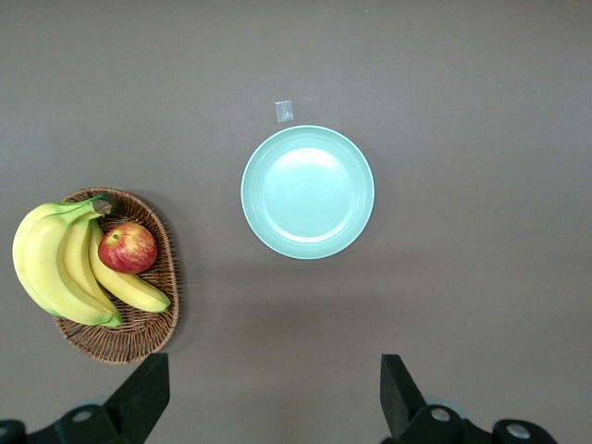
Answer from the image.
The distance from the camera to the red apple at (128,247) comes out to 51 cm.
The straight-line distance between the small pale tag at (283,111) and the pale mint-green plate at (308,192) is 13 cm.
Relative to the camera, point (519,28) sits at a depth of 51 cm.
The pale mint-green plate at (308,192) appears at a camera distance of 55 cm.
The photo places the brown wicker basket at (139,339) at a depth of 57 cm.
